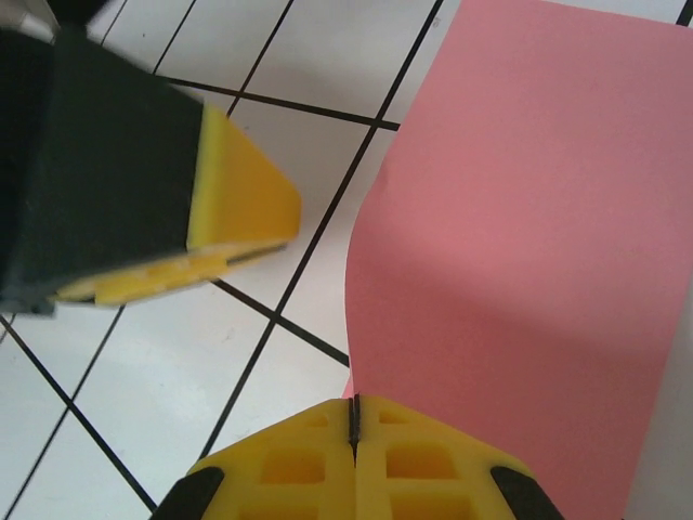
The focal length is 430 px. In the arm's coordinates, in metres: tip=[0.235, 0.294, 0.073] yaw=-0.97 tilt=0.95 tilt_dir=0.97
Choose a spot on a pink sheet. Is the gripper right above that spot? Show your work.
Pink sheet: pixel (521, 254)
Going straight down, the gripper lands at: (438, 429)
Offset right in the picture ≈ 0.036 m
Offset up in the picture ≈ 0.056 m
Picture right, in the arm's axes = (cos(yaw), sin(yaw)) = (cos(-0.97), sin(-0.97)) = (0.565, -0.825)
Picture up, in the arm's axes = (-sin(yaw), cos(yaw)) = (0.825, 0.565)
Move = offset right * picture right + offset up * picture up = 0.036 * (0.565, -0.825) + 0.056 * (0.825, 0.565) = (0.067, 0.002) m
Target = tip + move = (0.235, 0.294) + (0.067, 0.002) = (0.302, 0.296) m
Distance to move = sqrt(0.067^2 + 0.002^2) = 0.067 m
Lined up (within 0.02 m)? 0.067 >= 0.02, so no
